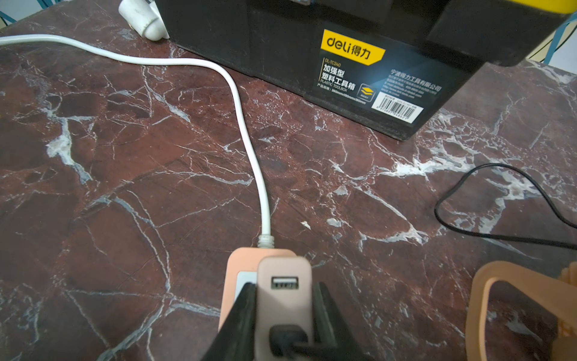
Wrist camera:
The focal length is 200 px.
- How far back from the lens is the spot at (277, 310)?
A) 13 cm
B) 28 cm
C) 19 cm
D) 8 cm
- D
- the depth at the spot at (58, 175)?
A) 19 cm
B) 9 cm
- A
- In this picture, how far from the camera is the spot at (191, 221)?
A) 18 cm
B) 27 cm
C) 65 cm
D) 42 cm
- A
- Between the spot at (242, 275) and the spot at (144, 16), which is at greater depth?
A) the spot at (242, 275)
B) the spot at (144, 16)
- B
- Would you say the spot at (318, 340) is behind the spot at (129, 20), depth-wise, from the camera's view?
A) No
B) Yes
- A
